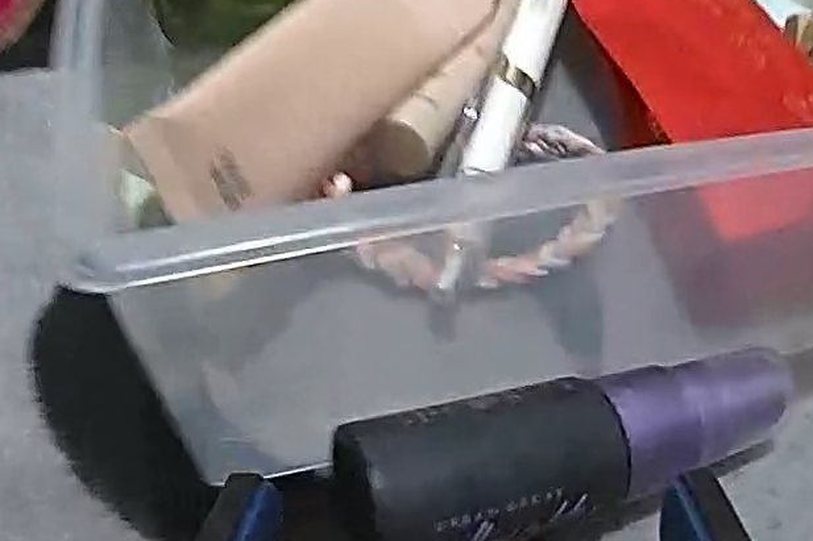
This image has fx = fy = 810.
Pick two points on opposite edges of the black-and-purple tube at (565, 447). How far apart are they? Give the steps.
Actual size ≈ 2.3 cm
Endpoints: (551, 380), (581, 519)
Apparent size = sqrt((581 - 551)^2 + (519 - 380)^2) = 142 px
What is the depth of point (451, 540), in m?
0.116
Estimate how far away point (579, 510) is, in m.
0.126
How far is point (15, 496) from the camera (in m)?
0.130
